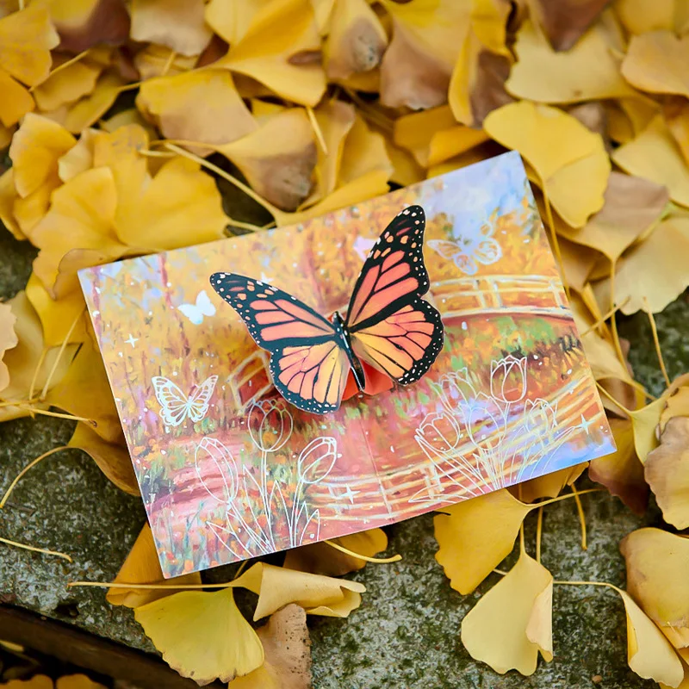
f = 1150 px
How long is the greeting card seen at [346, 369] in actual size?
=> 0.205 metres
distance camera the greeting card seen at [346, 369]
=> 0.491 metres
